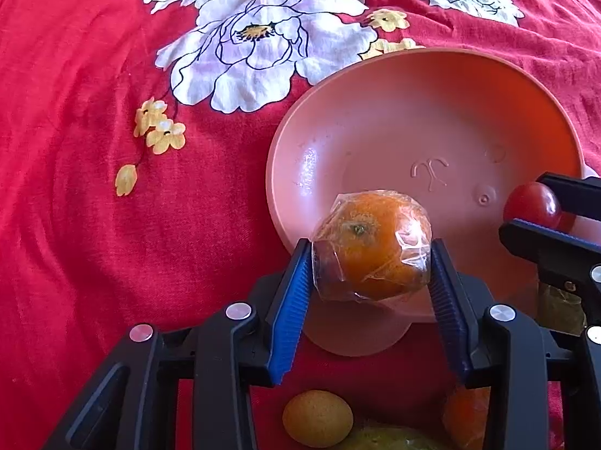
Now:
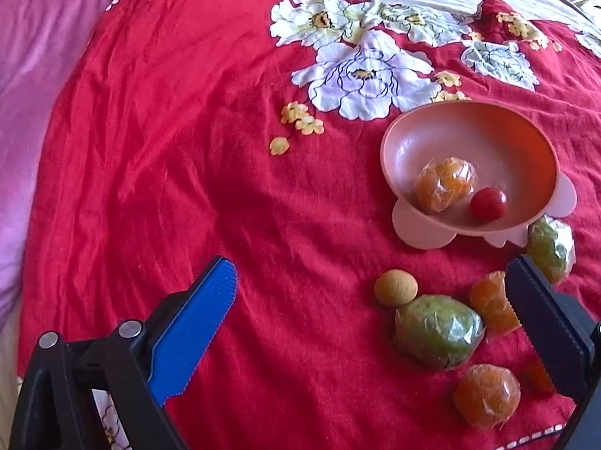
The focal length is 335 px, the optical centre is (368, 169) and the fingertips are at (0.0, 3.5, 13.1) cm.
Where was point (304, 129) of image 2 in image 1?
[157, 145]
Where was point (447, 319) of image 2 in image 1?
out of view
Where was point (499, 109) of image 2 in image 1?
[474, 59]
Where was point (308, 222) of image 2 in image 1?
[166, 320]
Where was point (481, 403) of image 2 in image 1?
out of view
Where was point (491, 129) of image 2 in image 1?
[463, 95]
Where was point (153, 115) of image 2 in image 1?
out of view
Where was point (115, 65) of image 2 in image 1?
out of view
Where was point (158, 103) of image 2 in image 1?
out of view
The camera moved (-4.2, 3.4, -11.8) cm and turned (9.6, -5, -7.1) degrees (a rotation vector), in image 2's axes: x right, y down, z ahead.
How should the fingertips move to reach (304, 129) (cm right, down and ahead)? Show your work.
In image 1: (157, 145)
Lens distortion: too large to triangulate
Depth ≈ 28.0 cm
Right of the camera = (x − centre x) × depth ÷ focal length = (304 − 368) × 28.0 ÷ 335 = -5.3 cm
Down from the camera = (y − centre y) × depth ÷ focal length = (129 − 169) × 28.0 ÷ 335 = -3.3 cm
Offset = (right, down, depth) − fingertips = (-5.3, -3.3, 28.0) − (0.0, 3.5, 13.1) = (-5.3, -6.8, 14.9) cm
Between the fingers? no
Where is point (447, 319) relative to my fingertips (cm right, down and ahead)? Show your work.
In image 1: out of view, so can't triangulate
Depth ≈ 17.6 cm
Right of the camera ≈ 4.5 cm
Down from the camera ≈ 8.6 cm
Offset = (right, down, depth) − fingertips = (4.5, 8.6, 17.6) − (0.0, 3.5, 13.1) = (4.5, 5.1, 4.5) cm
Between the fingers? no
